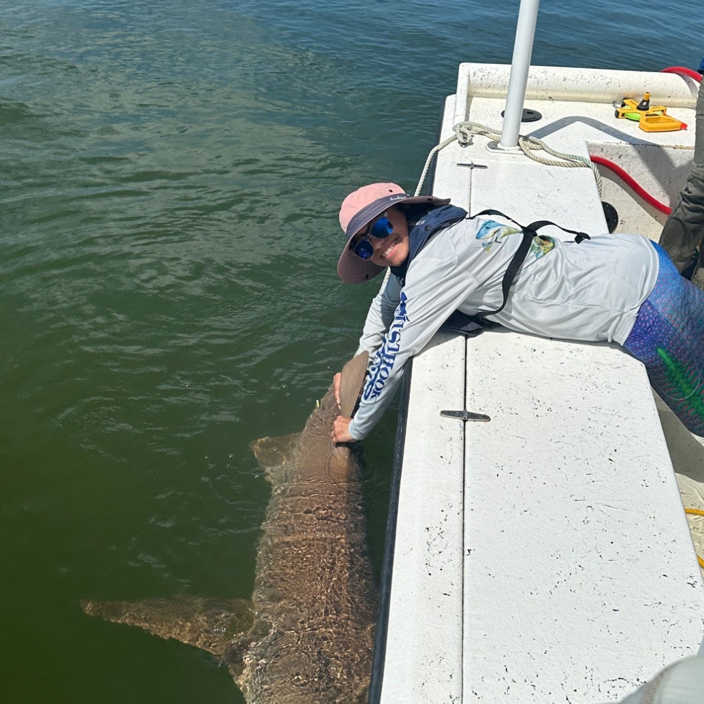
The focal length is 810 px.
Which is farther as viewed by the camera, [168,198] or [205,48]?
[205,48]

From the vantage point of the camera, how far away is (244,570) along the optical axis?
421cm

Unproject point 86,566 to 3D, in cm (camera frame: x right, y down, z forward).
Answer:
(-140, 113, 417)

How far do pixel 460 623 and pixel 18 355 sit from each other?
421 cm

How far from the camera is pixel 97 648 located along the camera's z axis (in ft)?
12.4

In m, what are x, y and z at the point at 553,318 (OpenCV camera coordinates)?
(0.82, -0.13, 3.35)

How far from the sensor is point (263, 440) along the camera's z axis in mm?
4989

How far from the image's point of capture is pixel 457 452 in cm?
279

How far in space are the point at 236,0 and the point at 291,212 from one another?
19.2 feet

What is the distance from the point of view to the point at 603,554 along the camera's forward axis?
7.97 feet

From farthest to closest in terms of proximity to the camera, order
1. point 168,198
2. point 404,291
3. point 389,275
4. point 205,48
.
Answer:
point 205,48 > point 168,198 > point 389,275 > point 404,291

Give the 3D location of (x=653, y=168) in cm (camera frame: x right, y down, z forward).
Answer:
(195, -118, 540)

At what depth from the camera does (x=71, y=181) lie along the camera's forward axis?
734 cm

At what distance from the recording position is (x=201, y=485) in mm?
4698

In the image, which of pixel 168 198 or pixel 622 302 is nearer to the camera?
pixel 622 302

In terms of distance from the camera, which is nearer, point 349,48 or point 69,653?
point 69,653

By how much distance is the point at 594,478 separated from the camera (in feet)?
8.91

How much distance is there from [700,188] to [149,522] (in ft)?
11.2

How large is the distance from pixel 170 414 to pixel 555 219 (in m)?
2.62

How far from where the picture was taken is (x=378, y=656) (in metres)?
2.30

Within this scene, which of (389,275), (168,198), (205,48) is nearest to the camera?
(389,275)

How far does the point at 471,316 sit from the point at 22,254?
14.2 feet

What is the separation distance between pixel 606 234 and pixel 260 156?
4.89 metres
